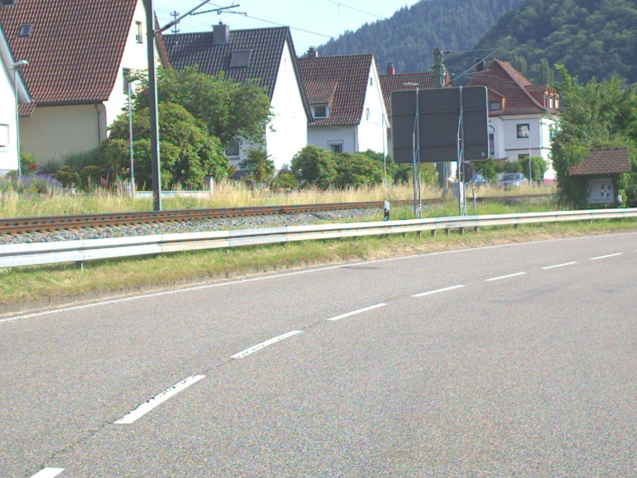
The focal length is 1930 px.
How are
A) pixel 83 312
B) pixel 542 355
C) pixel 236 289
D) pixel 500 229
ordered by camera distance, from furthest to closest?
1. pixel 500 229
2. pixel 236 289
3. pixel 83 312
4. pixel 542 355

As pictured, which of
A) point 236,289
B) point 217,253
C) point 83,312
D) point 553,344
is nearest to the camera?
point 553,344

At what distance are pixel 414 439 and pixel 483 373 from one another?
487cm

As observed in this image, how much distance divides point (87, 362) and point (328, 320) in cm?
666

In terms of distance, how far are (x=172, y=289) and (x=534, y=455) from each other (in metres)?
18.9

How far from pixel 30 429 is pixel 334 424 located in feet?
6.83

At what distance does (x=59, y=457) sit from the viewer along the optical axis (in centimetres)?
1132

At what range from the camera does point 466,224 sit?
176ft

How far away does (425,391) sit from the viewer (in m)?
15.5

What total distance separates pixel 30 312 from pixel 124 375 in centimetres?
798

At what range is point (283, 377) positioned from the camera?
16.5 metres

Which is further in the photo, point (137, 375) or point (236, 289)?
point (236, 289)

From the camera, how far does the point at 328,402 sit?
48.1ft

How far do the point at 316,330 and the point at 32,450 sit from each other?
10889 millimetres

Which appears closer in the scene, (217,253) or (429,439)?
(429,439)

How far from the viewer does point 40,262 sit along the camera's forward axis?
28391 mm

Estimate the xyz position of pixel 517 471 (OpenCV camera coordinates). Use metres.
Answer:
(1.14, 1.32, 11.08)

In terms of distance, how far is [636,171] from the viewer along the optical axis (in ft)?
235

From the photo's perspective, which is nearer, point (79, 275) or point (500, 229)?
point (79, 275)

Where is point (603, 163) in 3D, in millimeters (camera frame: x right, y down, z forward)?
(10554, -2765, 71546)

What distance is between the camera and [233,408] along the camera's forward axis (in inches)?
552

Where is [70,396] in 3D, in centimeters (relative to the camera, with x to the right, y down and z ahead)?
(-187, 118, 1460)

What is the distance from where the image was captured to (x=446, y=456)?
456 inches
